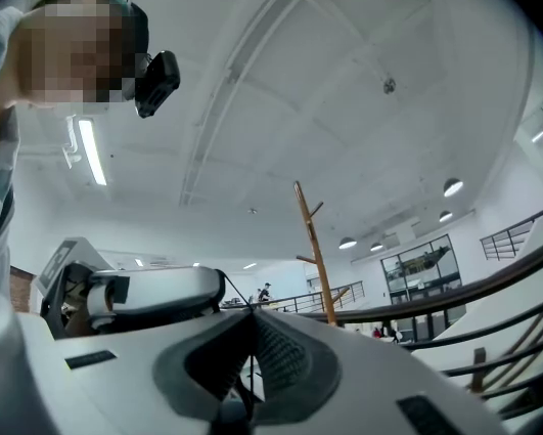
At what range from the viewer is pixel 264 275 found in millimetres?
5148

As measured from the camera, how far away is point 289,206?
4.416 m

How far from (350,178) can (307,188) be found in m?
1.111

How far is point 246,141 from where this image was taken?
2.490 m

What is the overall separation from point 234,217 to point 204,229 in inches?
34.11

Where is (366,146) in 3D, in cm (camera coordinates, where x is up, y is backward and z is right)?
(146.9, -284.5, 196.9)

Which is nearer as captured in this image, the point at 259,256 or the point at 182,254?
the point at 182,254

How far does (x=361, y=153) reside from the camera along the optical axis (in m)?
2.984

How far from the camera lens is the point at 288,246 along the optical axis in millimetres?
4619

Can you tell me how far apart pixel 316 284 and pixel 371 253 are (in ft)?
10.179

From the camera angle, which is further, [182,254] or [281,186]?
[281,186]

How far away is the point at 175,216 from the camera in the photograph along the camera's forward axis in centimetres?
306.4

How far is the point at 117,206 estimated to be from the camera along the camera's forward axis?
93.02 inches

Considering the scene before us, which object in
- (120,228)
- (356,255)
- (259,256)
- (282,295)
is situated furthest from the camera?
(356,255)

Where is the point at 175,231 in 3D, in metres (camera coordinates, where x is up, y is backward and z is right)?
(-0.287, -2.967, -2.093)

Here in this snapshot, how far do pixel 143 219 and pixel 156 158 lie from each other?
1.417 metres

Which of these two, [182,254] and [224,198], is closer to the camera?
[182,254]

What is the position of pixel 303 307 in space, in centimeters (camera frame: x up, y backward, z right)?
(-303.7, -471.9, 113.6)

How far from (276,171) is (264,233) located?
1778mm

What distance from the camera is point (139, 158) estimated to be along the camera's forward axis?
1.984 metres

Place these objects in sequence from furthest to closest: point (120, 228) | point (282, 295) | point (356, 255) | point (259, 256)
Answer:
point (356, 255), point (282, 295), point (259, 256), point (120, 228)

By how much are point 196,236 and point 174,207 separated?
0.869m

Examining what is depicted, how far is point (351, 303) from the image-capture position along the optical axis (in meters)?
5.295
